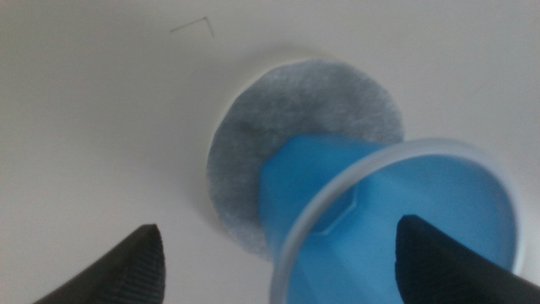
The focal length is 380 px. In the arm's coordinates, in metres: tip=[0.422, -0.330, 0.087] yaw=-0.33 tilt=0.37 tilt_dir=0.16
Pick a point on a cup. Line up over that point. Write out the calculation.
Cup: at (396, 203)
Spot straight below the gripper: (237, 198)
Error right in the image: about 0.081 m
Error up in the image: about -0.010 m
Image right, in the arm's axes = (cos(yaw), sin(yaw)) = (cos(-0.33), sin(-0.33)) = (0.946, -0.324)
Image up, in the arm's axes = (-sin(yaw), cos(yaw)) = (0.324, 0.946)
Move = error right * image right + error up * image up = 0.081 * (0.946, -0.324) + (-0.010) * (0.324, 0.946) = (0.073, -0.036) m
New position = tip + move = (0.422, -0.330) + (0.073, -0.036) = (0.495, -0.366) m
Length of the move = sqrt(0.073^2 + (-0.036)^2) = 0.081 m
Lined up before moving (within 0.02 m)? 0.081 >= 0.02, so no
